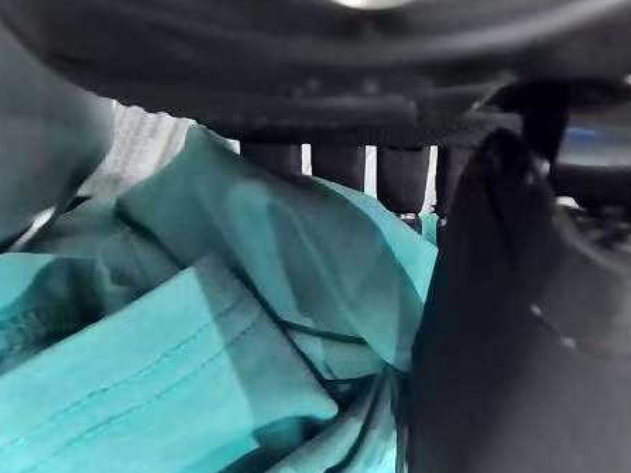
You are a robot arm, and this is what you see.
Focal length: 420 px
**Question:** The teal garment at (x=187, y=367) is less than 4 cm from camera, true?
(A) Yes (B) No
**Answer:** B

